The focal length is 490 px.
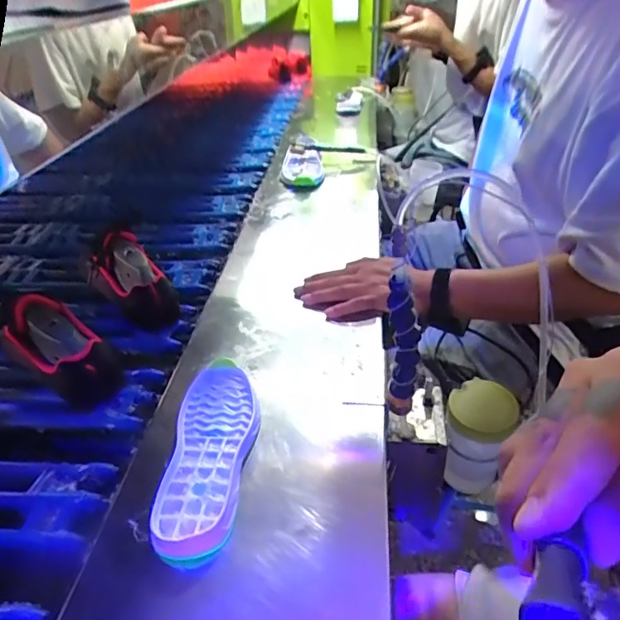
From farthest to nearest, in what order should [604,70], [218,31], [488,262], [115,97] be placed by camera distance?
1. [218,31]
2. [115,97]
3. [488,262]
4. [604,70]

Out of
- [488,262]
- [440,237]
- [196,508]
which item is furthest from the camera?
[440,237]

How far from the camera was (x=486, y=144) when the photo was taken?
82.5 cm

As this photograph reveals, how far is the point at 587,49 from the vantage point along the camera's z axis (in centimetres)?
57.5

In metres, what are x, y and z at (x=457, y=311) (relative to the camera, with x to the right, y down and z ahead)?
(0.191, 0.002, 0.631)

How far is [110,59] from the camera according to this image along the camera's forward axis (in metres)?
1.354

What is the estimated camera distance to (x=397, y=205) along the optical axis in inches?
42.01

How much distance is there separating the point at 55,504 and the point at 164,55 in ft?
3.957

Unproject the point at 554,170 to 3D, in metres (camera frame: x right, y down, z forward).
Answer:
(0.324, -0.185, 0.649)

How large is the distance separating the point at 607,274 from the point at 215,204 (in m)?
0.759

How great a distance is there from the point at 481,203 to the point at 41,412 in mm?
646

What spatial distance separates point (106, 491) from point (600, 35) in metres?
0.736

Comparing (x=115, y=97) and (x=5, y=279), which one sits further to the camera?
(x=115, y=97)

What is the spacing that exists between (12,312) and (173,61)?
101.2cm

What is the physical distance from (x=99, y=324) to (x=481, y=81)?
124.0 centimetres

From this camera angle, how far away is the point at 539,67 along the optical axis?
0.690 meters

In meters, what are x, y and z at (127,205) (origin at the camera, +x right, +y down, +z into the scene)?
(-0.400, -0.227, 1.077)

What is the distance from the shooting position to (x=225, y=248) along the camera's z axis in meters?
0.899

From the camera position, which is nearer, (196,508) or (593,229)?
(196,508)

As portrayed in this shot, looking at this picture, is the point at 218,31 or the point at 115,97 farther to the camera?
the point at 218,31

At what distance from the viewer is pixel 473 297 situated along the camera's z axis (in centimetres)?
62.0

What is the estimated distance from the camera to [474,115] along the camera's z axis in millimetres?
1502

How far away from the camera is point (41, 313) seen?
55.9 centimetres
